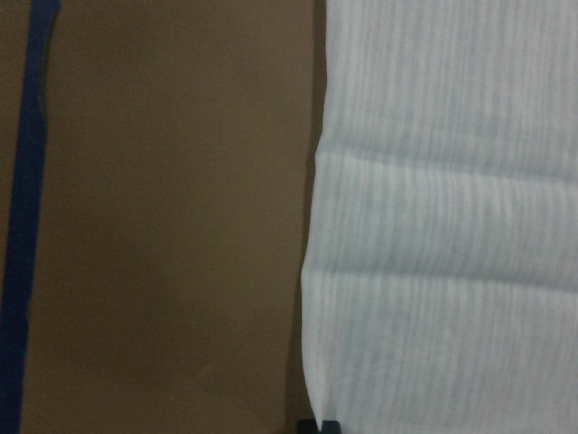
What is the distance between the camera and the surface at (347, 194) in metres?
It's about 0.154 m away.
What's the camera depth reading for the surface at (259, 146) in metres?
I'd estimate 0.154 m.
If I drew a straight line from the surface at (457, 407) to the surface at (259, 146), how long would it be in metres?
Around 0.123 m, point to point.
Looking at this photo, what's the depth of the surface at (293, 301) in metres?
It's about 0.154 m away.
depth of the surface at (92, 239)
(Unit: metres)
The surface at (92, 239) sits about 0.148 m away.
